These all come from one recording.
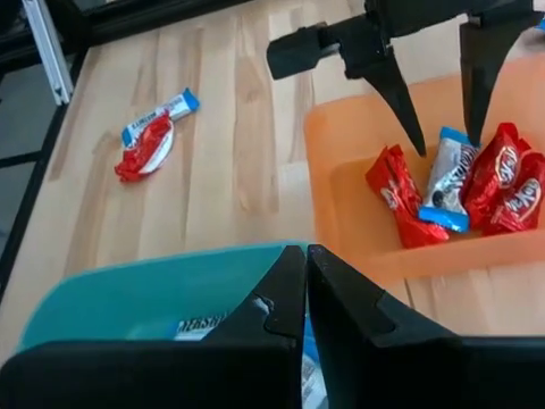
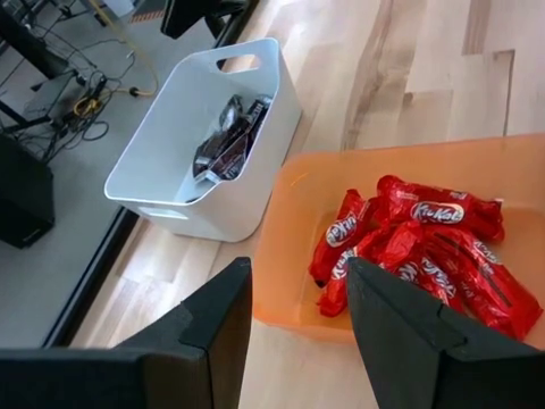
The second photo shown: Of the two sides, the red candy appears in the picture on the right.
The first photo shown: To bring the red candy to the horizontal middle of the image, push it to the left.
